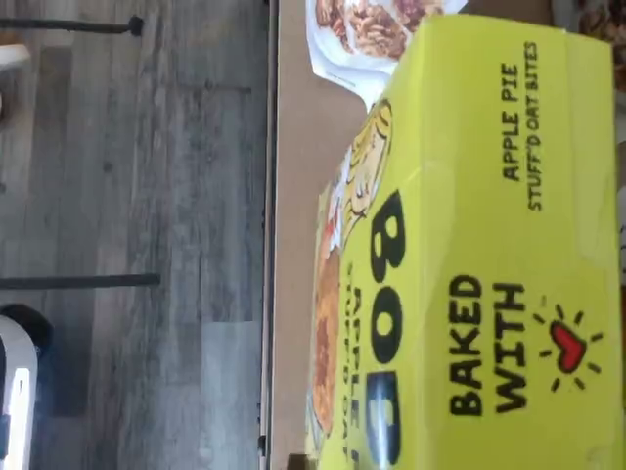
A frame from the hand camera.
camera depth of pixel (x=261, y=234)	1027 mm
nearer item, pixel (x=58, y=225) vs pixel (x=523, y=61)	pixel (x=523, y=61)
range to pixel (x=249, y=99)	1080 mm
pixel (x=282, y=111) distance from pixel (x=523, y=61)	171 mm
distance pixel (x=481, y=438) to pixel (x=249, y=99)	1022 mm
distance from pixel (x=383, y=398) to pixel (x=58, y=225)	969 mm
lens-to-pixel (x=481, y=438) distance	118 mm
